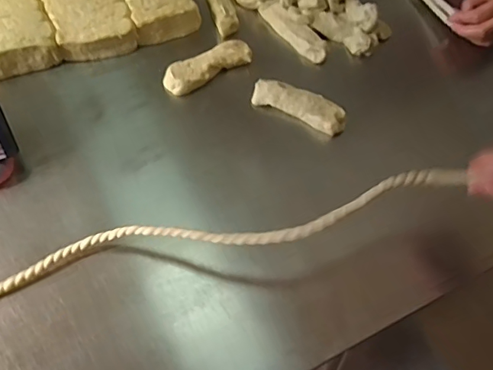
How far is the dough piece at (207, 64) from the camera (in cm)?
68.1
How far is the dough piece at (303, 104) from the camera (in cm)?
64.8
